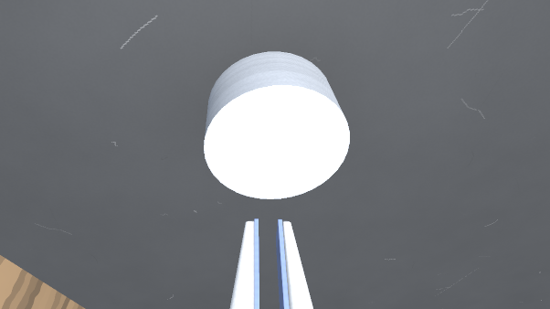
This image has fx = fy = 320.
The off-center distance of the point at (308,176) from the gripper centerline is 1.7 cm to the right.
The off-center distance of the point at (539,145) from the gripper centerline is 13.4 cm to the right.
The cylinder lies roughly 3.4 cm from the fingertips.
